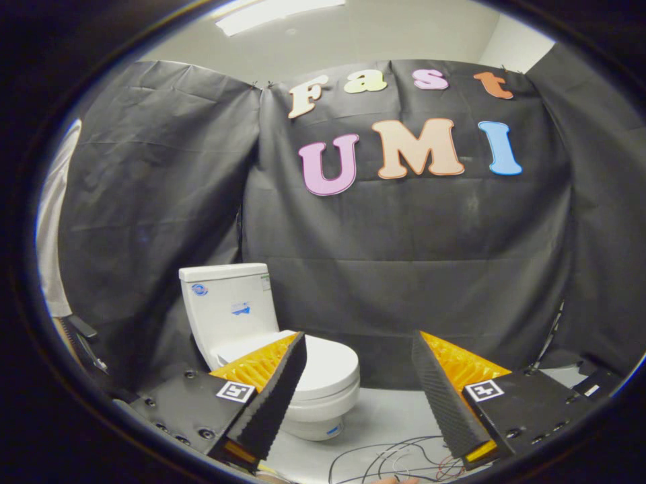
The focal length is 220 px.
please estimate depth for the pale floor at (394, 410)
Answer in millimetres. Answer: 504 millimeters
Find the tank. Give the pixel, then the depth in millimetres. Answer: (228, 309), 636 millimeters
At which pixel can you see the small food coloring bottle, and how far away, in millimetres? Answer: I can't tell, because I don't see any small food coloring bottle.
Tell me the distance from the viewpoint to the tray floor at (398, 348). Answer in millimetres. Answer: I can't see the tray floor here.
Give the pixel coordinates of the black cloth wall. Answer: (414, 269)
